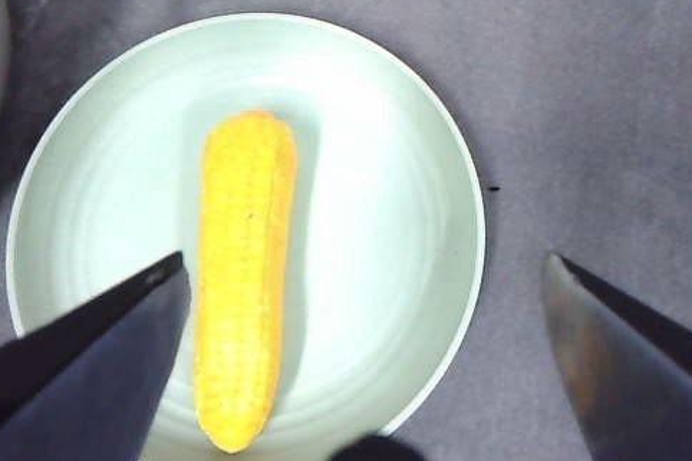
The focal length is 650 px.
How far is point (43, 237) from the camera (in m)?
0.282
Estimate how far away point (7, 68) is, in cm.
29.8
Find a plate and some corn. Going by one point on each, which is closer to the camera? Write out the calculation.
Plate: at (396, 230), depth ≈ 29.7 cm
Corn: at (244, 273), depth ≈ 25.5 cm
Comparison: 25.5 < 29.7
Closer: corn
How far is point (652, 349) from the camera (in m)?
0.092
